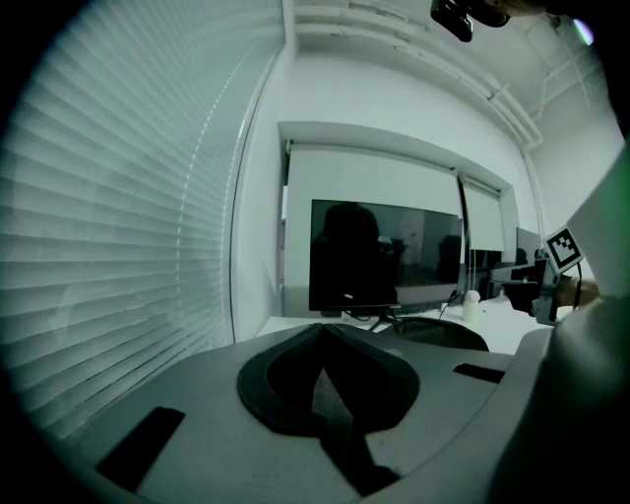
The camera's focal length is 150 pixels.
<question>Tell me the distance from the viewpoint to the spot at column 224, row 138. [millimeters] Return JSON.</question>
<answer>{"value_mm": 314}</answer>
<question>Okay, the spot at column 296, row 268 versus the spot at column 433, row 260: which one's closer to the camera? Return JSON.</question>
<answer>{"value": "spot at column 433, row 260"}</answer>
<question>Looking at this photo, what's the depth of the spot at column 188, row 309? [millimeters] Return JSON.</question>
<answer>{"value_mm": 238}</answer>
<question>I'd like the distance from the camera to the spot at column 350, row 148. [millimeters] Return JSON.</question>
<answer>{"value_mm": 822}</answer>
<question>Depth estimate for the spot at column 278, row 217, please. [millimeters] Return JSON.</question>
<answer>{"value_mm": 854}</answer>
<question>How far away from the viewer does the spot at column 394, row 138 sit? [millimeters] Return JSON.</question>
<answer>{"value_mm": 717}</answer>
